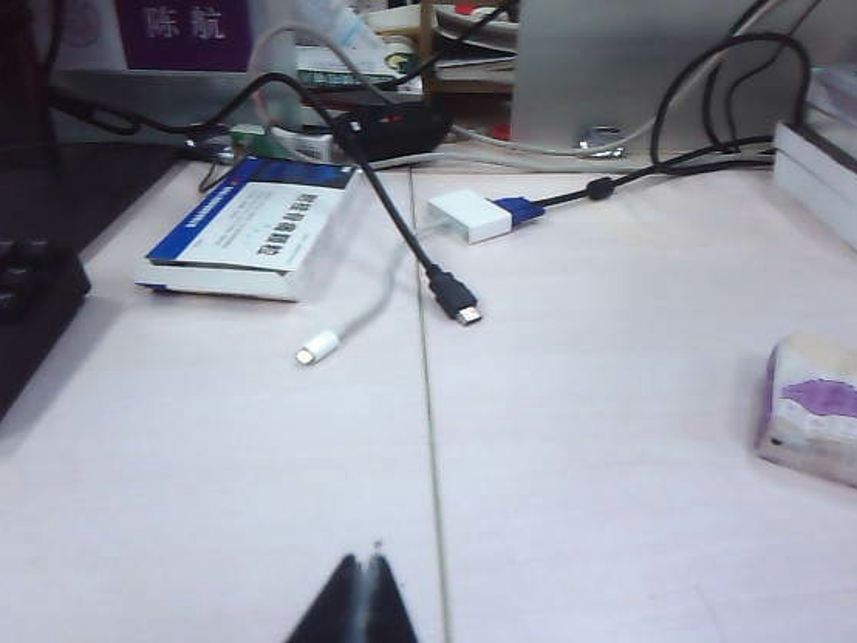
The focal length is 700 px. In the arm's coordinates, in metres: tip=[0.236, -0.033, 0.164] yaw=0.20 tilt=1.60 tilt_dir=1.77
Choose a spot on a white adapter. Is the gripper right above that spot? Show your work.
White adapter: pixel (469, 214)
Where the gripper would land: below the image
Gap right in the image ~ 0.033 m
Gap up in the image ~ 0.420 m
Image right, in the arm's axes = (cos(yaw), sin(yaw)) = (cos(0.20), sin(0.20)) = (0.980, 0.199)
Image up, in the arm's axes = (-sin(yaw), cos(yaw)) = (-0.199, 0.980)
Move = gap right * image right + gap up * image up = 0.033 * (0.980, 0.199) + 0.420 * (-0.199, 0.980) = (-0.051, 0.418) m
Target = tip + move = (0.236, -0.033) + (-0.051, 0.418) = (0.185, 0.385) m
Length of the move = sqrt((-0.051)**2 + 0.418**2) = 0.421 m
Lined up (within 0.02 m)? 0.421 >= 0.02, so no
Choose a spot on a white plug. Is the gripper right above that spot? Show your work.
White plug: pixel (314, 345)
Where the gripper would land: below the image
Gap right in the image ~ -0.058 m
Gap up in the image ~ 0.260 m
Image right, in the arm's axes = (cos(yaw), sin(yaw)) = (cos(0.20), sin(0.20)) = (0.980, 0.199)
Image up, in the arm's axes = (-sin(yaw), cos(yaw)) = (-0.199, 0.980)
Move = gap right * image right + gap up * image up = -0.058 * (0.980, 0.199) + 0.260 * (-0.199, 0.980) = (-0.109, 0.243) m
Target = tip + move = (0.236, -0.033) + (-0.109, 0.243) = (0.127, 0.210) m
Length of the move = sqrt((-0.109)**2 + 0.243**2) = 0.266 m
Lined up (within 0.02 m)? 0.266 >= 0.02, so no
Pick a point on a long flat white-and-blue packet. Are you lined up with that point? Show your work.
Long flat white-and-blue packet: pixel (251, 227)
Where the gripper would land: below the image
Gap right in the image ~ -0.113 m
Gap up in the image ~ 0.367 m
Image right, in the arm's axes = (cos(yaw), sin(yaw)) = (cos(0.20), sin(0.20)) = (0.980, 0.199)
Image up, in the arm's axes = (-sin(yaw), cos(yaw)) = (-0.199, 0.980)
Move = gap right * image right + gap up * image up = -0.113 * (0.980, 0.199) + 0.367 * (-0.199, 0.980) = (-0.184, 0.337) m
Target = tip + move = (0.236, -0.033) + (-0.184, 0.337) = (0.052, 0.304) m
Length of the move = sqrt((-0.184)**2 + 0.337**2) = 0.384 m
Lined up (within 0.02 m)? 0.384 >= 0.02, so no
